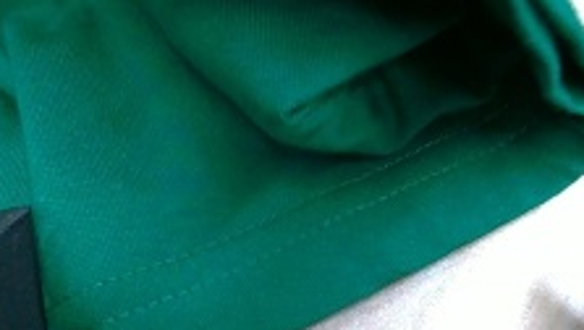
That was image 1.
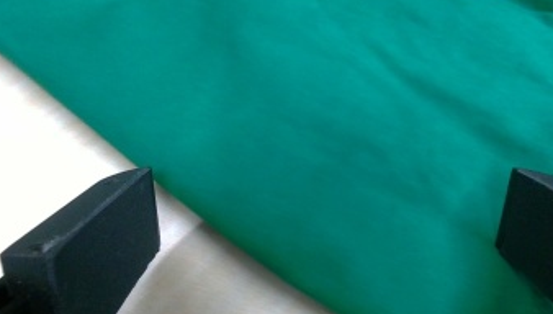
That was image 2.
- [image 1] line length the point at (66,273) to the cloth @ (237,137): 4 cm
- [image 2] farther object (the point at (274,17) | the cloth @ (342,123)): The point at (274,17)
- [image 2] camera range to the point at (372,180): 10 cm
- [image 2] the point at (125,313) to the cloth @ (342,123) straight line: 8 cm
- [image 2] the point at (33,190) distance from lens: 11 cm
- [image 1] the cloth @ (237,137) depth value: 10 cm
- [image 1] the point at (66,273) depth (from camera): 8 cm
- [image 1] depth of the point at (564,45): 9 cm
